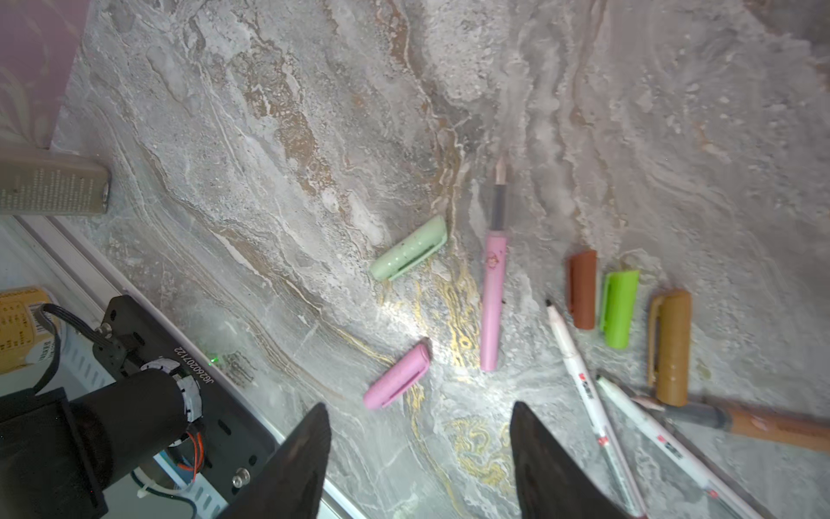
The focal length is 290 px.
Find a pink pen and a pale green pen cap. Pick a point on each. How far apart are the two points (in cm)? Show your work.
Pink pen: pixel (497, 236), depth ≈ 17.3 cm
Pale green pen cap: pixel (416, 247), depth ≈ 18.7 cm
Gap across the image ≈ 4.8 cm
Depth gap = 18.7 - 17.3 = 1.4 cm
Distance = sqrt(gap across the image^2 + depth gap^2) = sqrt(4.8^2 + 1.4^2) = 5.0 cm
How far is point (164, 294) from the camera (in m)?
0.260
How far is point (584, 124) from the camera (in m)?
0.165
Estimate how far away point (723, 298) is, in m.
0.157
